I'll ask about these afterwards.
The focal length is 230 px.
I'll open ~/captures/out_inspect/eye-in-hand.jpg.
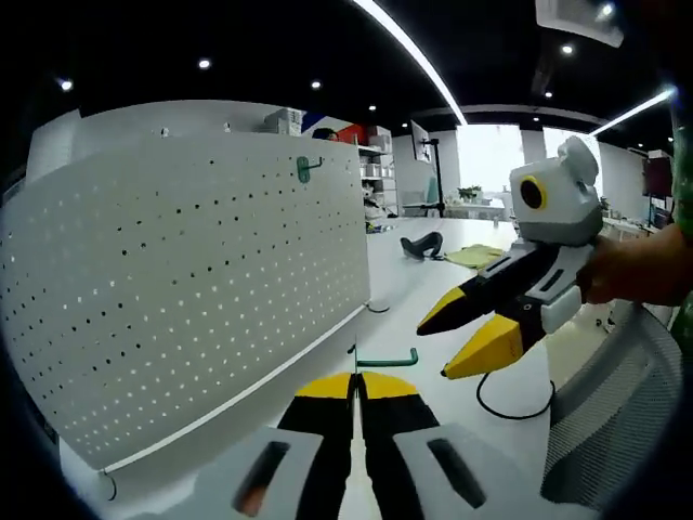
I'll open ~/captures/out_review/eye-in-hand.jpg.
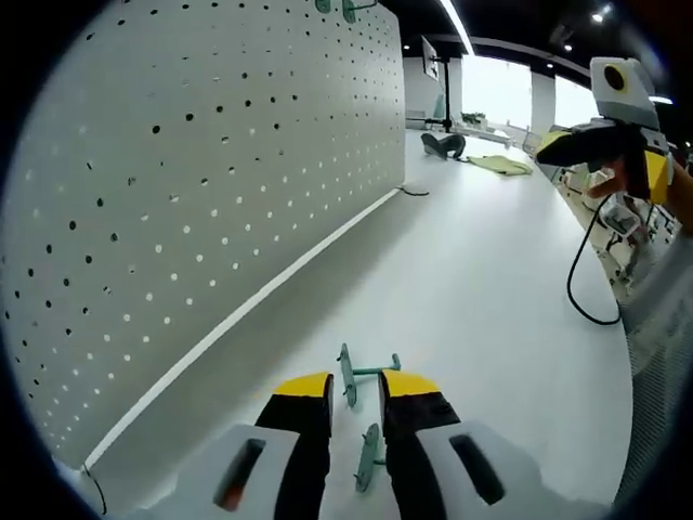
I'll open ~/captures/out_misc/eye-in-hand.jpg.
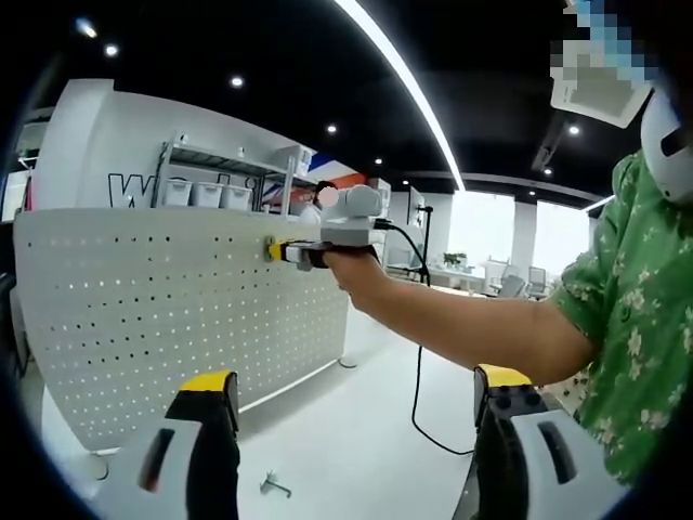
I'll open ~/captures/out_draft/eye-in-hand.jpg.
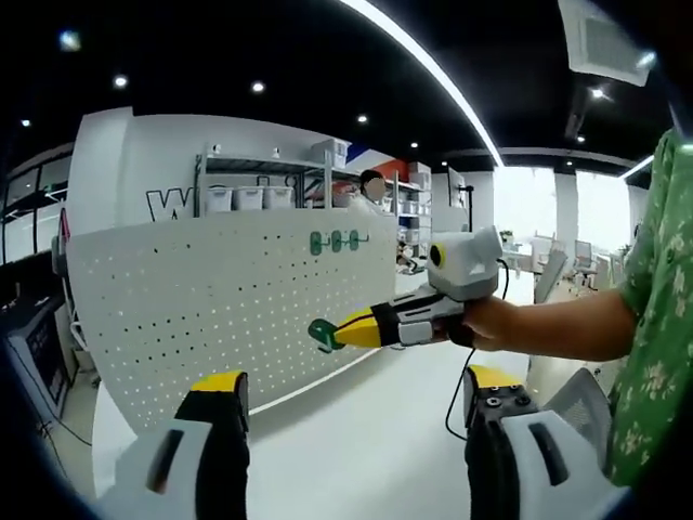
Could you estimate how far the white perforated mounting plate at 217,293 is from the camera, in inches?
12.0 inches.

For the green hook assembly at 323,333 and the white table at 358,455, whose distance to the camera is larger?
The white table.

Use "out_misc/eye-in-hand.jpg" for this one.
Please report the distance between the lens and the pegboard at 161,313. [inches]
8.8 inches.

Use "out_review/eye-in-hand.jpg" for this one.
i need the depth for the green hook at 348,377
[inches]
5.3 inches.

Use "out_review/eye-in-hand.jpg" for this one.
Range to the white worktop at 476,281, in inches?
8.4 inches.

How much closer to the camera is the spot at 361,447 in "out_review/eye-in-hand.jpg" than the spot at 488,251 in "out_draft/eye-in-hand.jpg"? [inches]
3.4 inches.

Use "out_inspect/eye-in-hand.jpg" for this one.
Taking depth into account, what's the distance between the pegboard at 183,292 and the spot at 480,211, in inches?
139.8 inches.

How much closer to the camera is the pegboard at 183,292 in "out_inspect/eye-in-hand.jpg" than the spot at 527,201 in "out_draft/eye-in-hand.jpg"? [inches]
159.4 inches.

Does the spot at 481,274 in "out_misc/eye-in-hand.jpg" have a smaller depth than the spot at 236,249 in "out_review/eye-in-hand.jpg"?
No.

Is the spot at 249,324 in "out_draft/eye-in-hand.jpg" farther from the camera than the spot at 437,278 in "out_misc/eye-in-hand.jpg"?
No.

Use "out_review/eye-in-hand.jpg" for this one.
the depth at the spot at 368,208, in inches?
14.2 inches.

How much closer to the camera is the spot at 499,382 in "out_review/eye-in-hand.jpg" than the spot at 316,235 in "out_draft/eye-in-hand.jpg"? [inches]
11.7 inches.

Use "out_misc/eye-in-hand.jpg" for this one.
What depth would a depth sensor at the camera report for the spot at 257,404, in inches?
14.9 inches.

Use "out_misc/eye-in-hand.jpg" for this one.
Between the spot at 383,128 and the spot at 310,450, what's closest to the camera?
The spot at 310,450.

